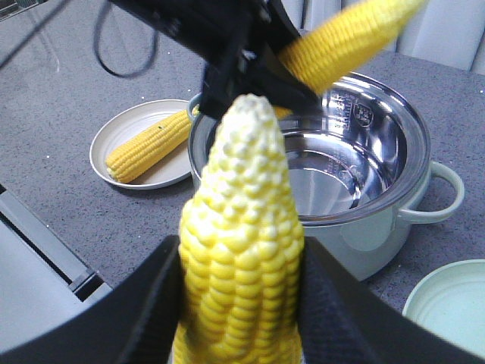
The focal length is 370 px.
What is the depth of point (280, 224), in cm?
10.1
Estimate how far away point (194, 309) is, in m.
0.105
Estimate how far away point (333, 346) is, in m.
0.080
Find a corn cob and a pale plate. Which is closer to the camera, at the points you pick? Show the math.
Corn cob: pixel (241, 229), depth ≈ 9.8 cm
Pale plate: pixel (133, 120), depth ≈ 62.7 cm
Compare the depths: 9.8 < 62.7
Closer to the camera: corn cob
